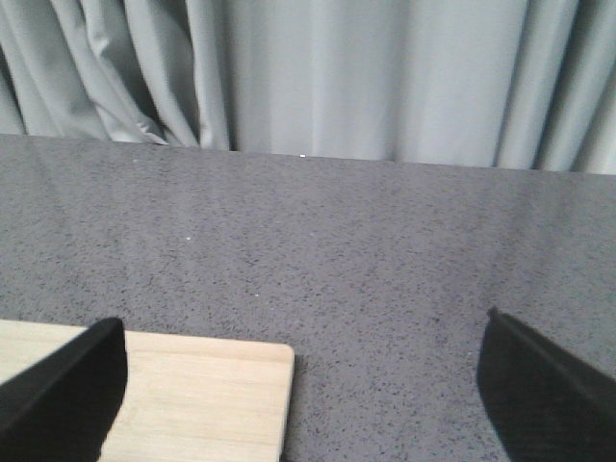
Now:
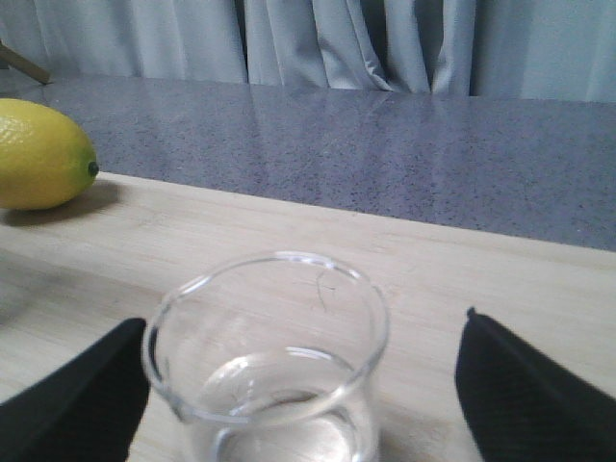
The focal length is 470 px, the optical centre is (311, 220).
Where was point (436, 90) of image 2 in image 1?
[203, 145]
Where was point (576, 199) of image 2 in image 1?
[277, 278]
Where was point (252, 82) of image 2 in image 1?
[31, 133]
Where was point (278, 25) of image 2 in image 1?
[47, 90]
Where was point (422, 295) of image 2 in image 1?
[153, 409]
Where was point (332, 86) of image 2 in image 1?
[113, 138]
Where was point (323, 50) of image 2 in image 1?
[99, 109]
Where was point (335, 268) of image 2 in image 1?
hidden
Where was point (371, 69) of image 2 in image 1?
[143, 129]
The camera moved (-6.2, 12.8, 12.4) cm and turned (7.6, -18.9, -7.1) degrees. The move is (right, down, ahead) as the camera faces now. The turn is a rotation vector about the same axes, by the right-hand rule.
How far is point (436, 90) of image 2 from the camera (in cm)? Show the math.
Match in image 1: (203, 145)
Lens distortion: small
With the camera's turn undone = (203, 145) rotated by (-7.6, 18.9, 7.1) degrees = (366, 206)
Disparity in y = 206 - 90 = 116 px
Pixels from centre = 206 - 220 = -14 px
Depth = (focal length · move down - pixels from centre · move ahead) / disparity = (470 · 12.8 - (-14) · 12.4) / 116 = (6016 - (-173.6)) / 116 = 6189.6 / 116 = 53.4 cm
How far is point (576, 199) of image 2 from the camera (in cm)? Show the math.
Match in image 1: (277, 278)
Lens distortion: small
With the camera's turn undone = (277, 278) rotated by (-7.6, 18.9, 7.1) degrees = (424, 351)
Disparity in x = 424 - 576 = -152 px
Pixels from centre = 424 - 311 = 113 px
Depth = (focal length · move right - pixels from centre · move ahead) / disparity = (470 · (-6.2) - 113 · 12.4) / (-152) = (-2914 - 1401.2) / (-152) = -4315.2 / (-152) = 28.4 cm
